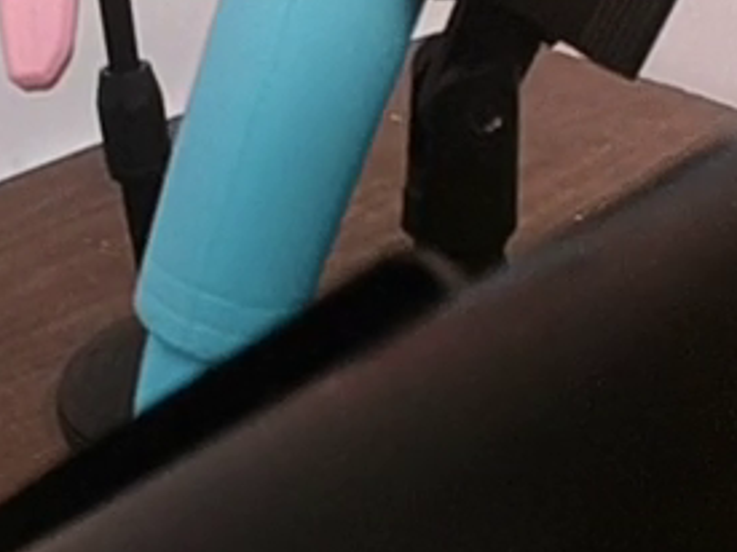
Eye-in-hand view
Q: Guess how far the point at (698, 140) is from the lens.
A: 617 mm
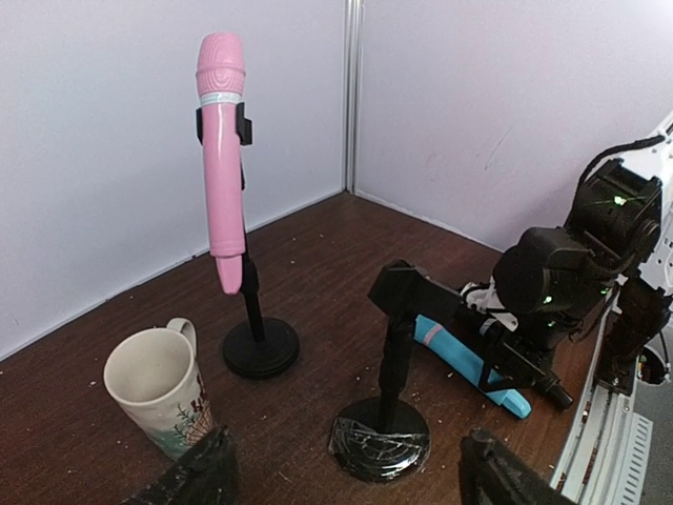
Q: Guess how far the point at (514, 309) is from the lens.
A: 264 mm
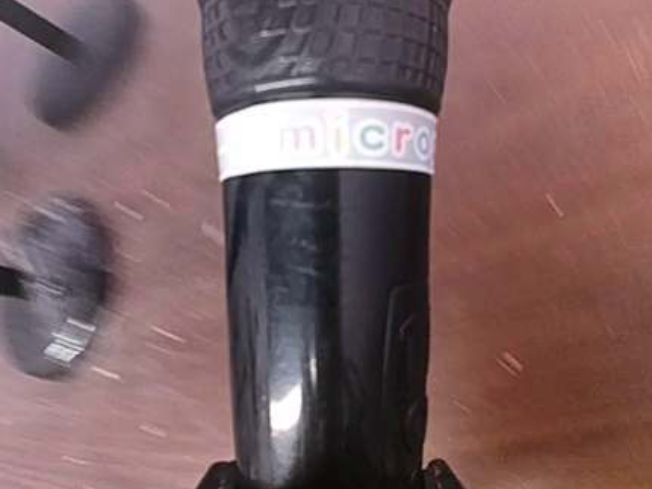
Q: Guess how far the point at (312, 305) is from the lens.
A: 71 mm
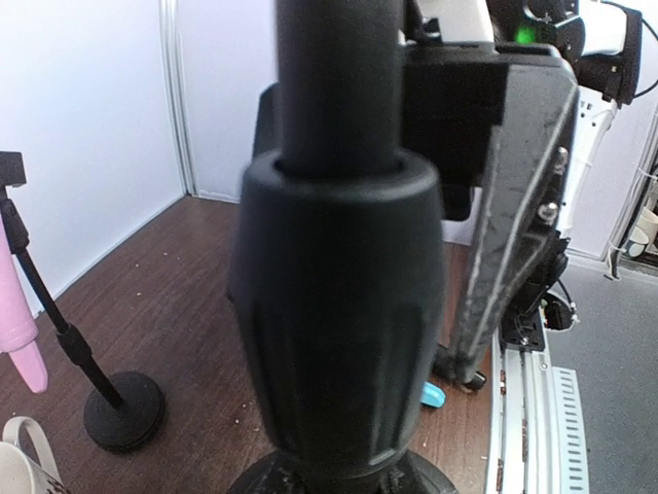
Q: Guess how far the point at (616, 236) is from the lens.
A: 562 mm
